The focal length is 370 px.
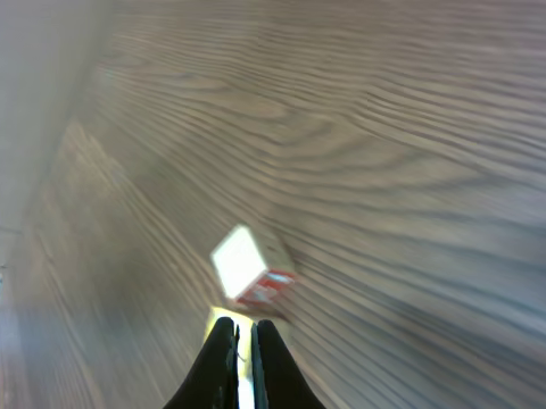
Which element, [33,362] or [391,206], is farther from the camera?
[33,362]

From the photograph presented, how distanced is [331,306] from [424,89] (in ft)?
0.391

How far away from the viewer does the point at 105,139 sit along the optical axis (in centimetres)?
45.6

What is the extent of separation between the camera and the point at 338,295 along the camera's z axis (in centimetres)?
18.9

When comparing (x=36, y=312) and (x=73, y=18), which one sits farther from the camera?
(x=73, y=18)

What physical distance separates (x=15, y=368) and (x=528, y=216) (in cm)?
57.5

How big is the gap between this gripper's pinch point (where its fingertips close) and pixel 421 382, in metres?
0.096

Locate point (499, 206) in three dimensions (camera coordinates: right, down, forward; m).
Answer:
(0.091, 0.001, 0.153)

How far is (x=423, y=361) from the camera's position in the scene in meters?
0.156

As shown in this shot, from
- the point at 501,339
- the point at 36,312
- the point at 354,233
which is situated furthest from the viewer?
the point at 36,312

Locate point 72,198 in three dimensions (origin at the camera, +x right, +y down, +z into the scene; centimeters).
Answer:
(-27.1, -0.8, 48.2)

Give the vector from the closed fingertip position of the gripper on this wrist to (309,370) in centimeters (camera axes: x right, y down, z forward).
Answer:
(2.3, 5.0, 9.3)

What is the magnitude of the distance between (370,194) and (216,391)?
0.148 m

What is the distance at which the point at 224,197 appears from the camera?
26.9 cm

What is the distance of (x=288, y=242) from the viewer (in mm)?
219

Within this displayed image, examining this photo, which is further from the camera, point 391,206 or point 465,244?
point 391,206

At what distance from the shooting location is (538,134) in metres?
0.151

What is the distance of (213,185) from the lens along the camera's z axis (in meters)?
0.282

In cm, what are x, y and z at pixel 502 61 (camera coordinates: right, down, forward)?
(10.1, -6.3, 16.7)

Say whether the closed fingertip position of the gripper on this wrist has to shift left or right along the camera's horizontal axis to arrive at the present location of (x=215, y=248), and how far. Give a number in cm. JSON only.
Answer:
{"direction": "left", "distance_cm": 3.6}

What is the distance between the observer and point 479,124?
0.167m

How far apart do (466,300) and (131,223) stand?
0.968ft

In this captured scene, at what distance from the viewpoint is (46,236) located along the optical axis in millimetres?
512

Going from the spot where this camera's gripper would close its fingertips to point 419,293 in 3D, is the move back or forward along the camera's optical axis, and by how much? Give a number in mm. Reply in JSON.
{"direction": "forward", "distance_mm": 69}

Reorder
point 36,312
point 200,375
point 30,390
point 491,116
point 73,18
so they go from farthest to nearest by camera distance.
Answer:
1. point 73,18
2. point 36,312
3. point 30,390
4. point 491,116
5. point 200,375

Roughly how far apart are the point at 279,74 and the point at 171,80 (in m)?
0.161

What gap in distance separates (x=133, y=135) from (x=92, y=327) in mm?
205
